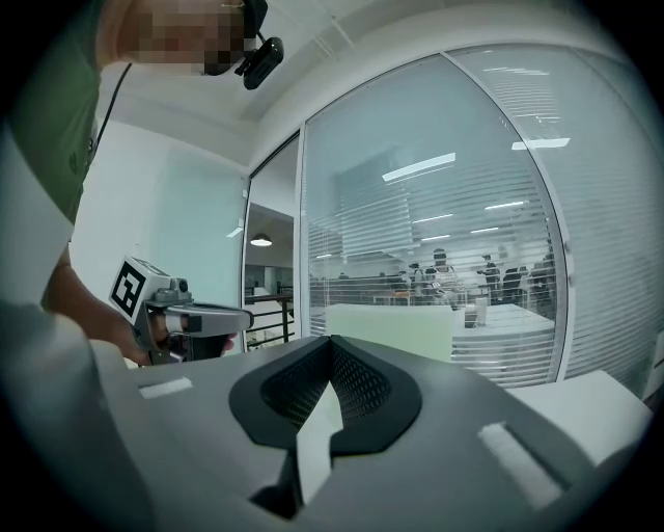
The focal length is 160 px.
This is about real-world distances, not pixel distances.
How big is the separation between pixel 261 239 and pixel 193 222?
2.313 m

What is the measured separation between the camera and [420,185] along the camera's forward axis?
492mm

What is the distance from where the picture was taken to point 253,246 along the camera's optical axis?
355.6cm

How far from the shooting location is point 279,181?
1.641 m

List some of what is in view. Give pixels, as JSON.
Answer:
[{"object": "box", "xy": [390, 330]}]

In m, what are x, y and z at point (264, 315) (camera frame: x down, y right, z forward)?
(0.671, -0.837, 1.765)

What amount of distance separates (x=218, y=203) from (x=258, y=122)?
1462 mm

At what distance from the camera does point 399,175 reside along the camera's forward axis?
54.1 cm

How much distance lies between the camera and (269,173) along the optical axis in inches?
58.17

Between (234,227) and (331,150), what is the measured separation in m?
1.158

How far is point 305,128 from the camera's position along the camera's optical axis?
95.1cm

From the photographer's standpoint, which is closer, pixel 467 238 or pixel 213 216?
pixel 467 238

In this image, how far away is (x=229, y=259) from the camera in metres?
1.312

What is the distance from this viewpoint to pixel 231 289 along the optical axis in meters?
1.299

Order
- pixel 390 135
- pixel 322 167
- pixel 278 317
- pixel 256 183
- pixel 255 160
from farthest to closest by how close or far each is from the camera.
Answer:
pixel 278 317, pixel 256 183, pixel 255 160, pixel 322 167, pixel 390 135

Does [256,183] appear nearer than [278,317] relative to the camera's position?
Yes

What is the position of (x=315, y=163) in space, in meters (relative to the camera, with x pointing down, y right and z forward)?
(-0.573, -0.099, 0.840)

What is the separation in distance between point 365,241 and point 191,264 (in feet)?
4.537
